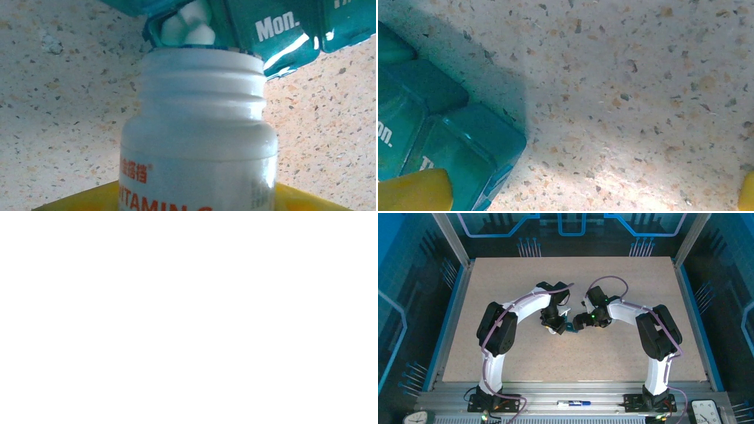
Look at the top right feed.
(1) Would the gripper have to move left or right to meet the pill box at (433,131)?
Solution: left
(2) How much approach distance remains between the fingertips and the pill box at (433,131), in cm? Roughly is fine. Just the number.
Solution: 1
